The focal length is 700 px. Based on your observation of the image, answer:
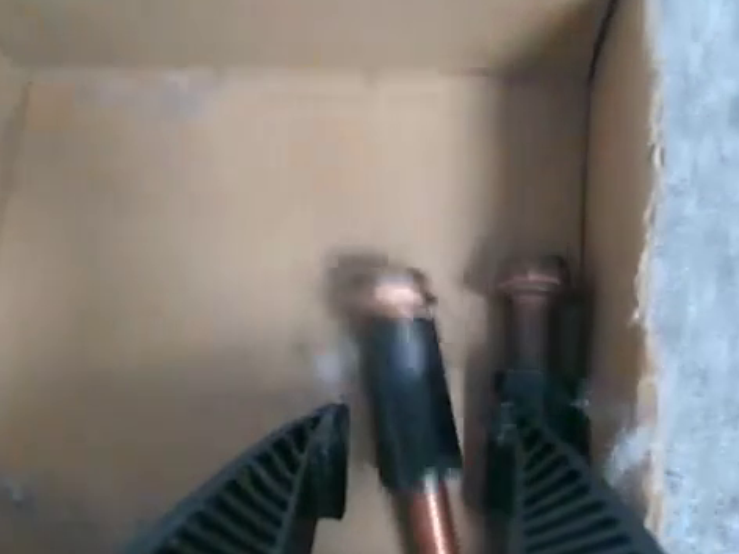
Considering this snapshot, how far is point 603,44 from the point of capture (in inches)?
6.57

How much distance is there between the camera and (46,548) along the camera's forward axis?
174mm

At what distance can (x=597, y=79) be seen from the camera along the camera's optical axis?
0.172m

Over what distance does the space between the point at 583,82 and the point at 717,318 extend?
69mm

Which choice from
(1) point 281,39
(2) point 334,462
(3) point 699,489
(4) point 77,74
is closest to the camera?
(2) point 334,462

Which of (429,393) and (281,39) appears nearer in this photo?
(429,393)

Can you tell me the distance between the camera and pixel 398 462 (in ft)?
0.505

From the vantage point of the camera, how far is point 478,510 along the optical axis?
160 millimetres

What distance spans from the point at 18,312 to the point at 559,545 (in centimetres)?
15.6

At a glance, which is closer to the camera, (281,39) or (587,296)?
(587,296)

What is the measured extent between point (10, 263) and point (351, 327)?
9.3 cm

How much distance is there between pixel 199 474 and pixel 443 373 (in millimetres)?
64

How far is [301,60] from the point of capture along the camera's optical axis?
18.9 centimetres

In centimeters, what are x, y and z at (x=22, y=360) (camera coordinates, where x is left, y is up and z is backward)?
(8.9, -2.2, -18.7)

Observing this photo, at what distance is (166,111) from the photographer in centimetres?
19.9

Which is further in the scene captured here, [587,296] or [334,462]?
[587,296]

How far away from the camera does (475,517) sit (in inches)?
6.27

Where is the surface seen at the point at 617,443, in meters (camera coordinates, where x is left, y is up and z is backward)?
(-0.044, -0.030, -0.124)

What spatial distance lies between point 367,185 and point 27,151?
0.306 ft

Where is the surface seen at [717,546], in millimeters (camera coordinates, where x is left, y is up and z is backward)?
(-76, -59, -150)

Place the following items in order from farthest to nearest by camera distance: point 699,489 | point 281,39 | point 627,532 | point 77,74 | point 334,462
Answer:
point 77,74, point 281,39, point 699,489, point 334,462, point 627,532

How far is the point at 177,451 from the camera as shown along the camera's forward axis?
174 mm

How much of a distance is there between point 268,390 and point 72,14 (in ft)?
0.337
